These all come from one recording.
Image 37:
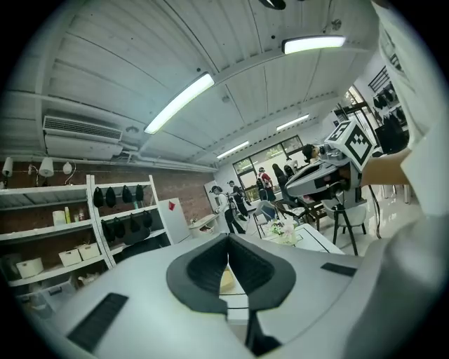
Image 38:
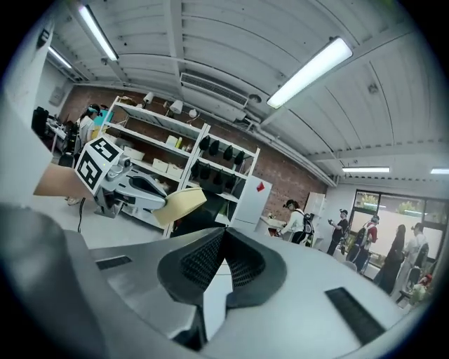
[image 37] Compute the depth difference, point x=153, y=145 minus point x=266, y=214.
Estimated 0.78 m.
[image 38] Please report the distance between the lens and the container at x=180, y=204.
I'd estimate 0.23 m.
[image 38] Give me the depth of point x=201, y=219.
The camera is 1.55 m from point x=201, y=219.
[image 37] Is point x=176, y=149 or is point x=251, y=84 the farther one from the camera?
Point x=176, y=149 sits farther back.
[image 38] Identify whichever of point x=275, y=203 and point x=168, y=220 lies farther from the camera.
It would be point x=275, y=203.
